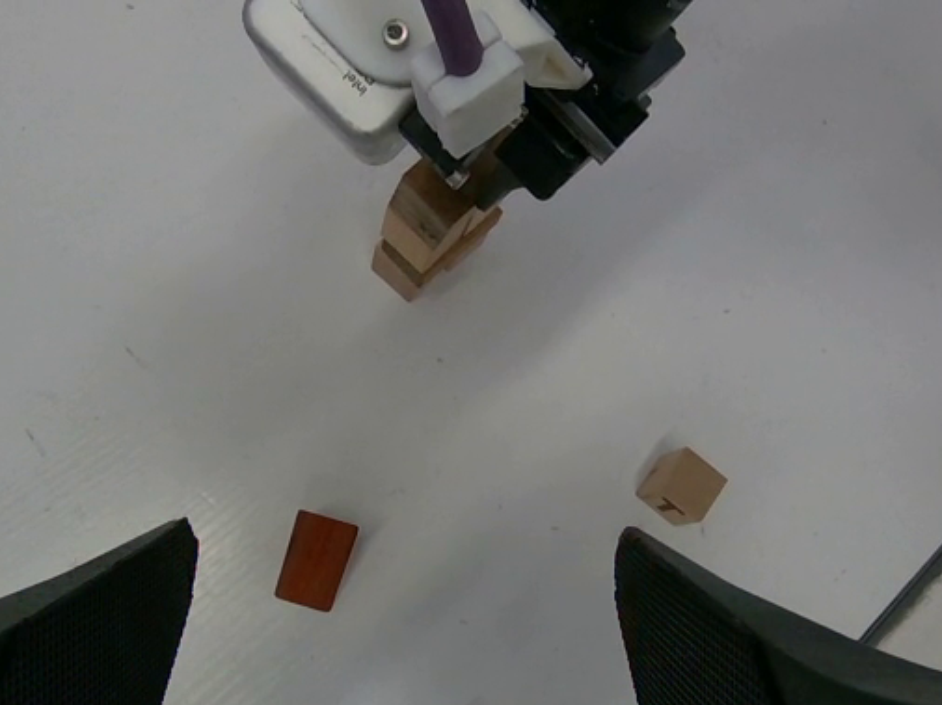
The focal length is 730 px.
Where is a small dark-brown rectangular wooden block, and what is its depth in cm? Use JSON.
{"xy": [322, 540], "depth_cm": 34.9}
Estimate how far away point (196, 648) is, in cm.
35.9
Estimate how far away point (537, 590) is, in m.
0.394
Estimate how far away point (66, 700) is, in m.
0.098
